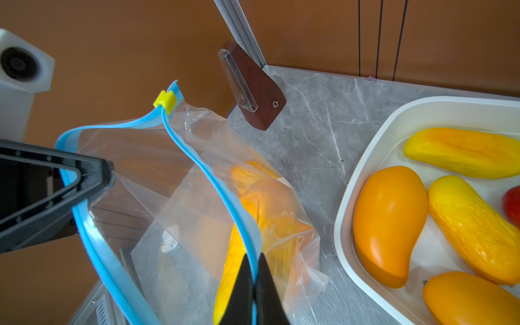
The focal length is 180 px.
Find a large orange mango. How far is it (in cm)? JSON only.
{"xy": [447, 147], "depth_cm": 26.0}
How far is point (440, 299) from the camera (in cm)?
20.2
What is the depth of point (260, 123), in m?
0.481
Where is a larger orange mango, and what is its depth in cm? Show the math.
Position in the image: (390, 212)
Opposite edges: (371, 274), (405, 167)
Apparent size = √((405 − 371)² + (274 − 167)²) = 112 px
Real size ≈ 14.6 cm
Distance from the camera = focal length × real size ÷ apparent size = 180 × 14.6 ÷ 112 = 23.5 cm
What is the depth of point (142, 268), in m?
0.497
